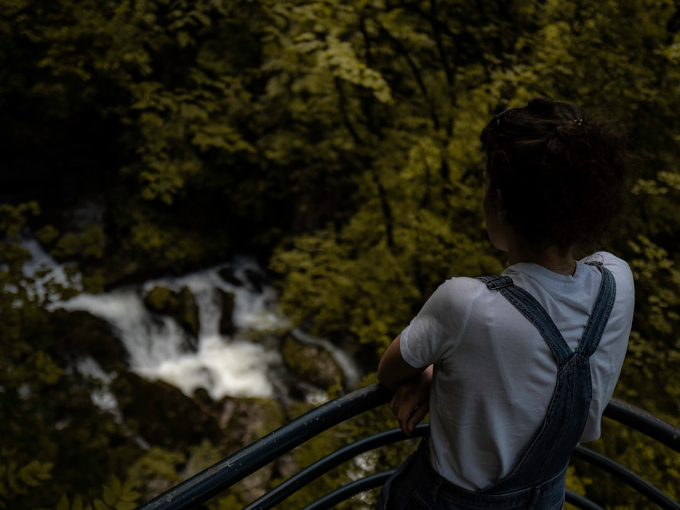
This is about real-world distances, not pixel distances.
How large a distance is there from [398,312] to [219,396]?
466 centimetres

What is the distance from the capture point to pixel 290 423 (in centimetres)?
115

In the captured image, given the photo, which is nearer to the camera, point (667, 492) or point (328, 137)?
point (667, 492)

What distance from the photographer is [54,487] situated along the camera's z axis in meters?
4.27

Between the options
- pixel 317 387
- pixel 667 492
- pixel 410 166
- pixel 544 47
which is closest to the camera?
pixel 667 492

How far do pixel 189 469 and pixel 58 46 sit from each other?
6.25 metres

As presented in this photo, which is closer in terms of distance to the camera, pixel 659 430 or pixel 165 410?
pixel 659 430

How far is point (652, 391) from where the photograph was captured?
12.2ft

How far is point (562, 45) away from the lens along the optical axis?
13.0ft

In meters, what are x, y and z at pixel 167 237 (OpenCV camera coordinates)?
(-4.46, -0.45, 11.44)

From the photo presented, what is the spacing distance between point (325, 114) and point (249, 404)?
5.32m

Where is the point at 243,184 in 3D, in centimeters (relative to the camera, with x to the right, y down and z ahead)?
(-250, -183, 1145)

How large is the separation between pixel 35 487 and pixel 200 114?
11.7ft

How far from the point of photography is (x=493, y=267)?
4688mm

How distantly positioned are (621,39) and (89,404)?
7894 mm

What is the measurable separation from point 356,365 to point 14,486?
268 inches

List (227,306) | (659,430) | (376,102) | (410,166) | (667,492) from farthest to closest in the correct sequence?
(227,306) → (376,102) → (410,166) → (667,492) → (659,430)

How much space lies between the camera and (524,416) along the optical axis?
96 centimetres

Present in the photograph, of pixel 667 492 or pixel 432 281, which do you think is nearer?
pixel 667 492

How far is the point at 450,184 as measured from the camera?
5492 mm

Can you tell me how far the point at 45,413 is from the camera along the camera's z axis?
486cm

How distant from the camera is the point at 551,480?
44.1 inches

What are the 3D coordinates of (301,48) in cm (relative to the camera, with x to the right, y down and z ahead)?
(-29, -157, 336)
